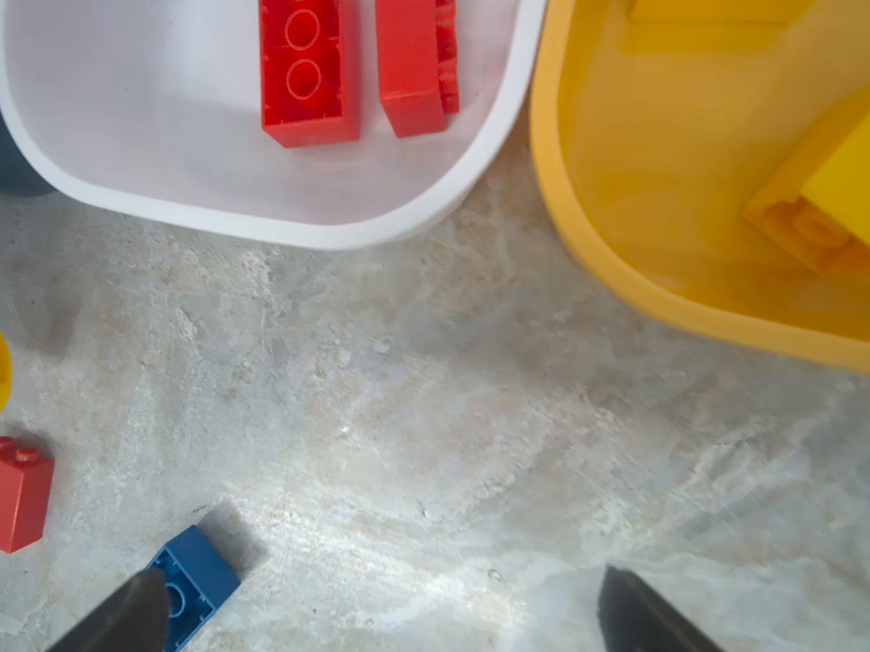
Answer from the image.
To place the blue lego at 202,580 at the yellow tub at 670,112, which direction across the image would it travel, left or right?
right

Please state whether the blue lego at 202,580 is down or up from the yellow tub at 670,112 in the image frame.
down

